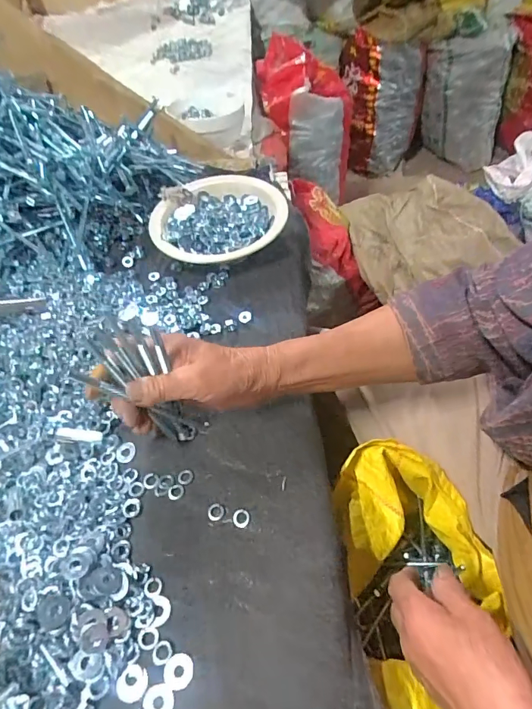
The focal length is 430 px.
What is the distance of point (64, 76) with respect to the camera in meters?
0.622

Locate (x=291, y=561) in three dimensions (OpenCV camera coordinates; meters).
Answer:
(0.020, 0.159, 0.326)

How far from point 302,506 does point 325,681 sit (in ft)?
0.377

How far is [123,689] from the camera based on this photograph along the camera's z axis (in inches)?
11.24

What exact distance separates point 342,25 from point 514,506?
1.683m

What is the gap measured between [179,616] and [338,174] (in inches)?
43.80

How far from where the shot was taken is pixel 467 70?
1402 millimetres

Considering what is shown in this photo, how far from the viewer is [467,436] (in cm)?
46.1

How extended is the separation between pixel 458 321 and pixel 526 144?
73.3cm

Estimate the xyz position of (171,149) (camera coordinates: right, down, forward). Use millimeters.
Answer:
(-141, -309, 650)

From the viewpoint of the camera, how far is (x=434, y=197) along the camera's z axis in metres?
0.786

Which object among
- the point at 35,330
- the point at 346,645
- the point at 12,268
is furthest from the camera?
the point at 12,268

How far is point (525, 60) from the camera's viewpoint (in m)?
1.454

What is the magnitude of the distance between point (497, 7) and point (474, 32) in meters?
0.411

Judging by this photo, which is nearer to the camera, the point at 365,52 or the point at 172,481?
the point at 172,481

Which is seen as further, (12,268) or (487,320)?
(12,268)

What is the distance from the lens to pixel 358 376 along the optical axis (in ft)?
1.252

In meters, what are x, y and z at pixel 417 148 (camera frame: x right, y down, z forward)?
(0.604, -0.818, 1.664)

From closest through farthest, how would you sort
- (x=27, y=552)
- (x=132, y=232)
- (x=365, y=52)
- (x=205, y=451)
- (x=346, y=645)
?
(x=346, y=645) → (x=27, y=552) → (x=205, y=451) → (x=132, y=232) → (x=365, y=52)

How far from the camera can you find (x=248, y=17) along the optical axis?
4.562 ft

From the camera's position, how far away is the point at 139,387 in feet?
1.102

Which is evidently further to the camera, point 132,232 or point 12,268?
point 132,232

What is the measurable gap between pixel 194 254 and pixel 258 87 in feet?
2.440
